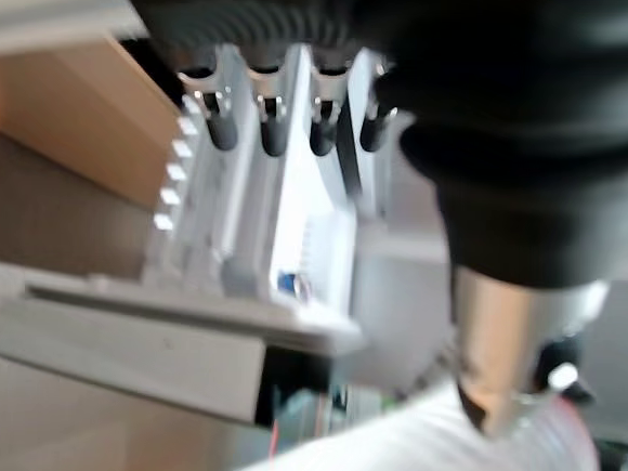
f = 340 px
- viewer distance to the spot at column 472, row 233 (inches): 2.6
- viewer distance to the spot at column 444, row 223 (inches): 3.0
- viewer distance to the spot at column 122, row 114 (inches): 25.6
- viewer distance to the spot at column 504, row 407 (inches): 4.2
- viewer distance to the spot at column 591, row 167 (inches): 2.0
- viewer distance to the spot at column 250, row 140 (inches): 13.2
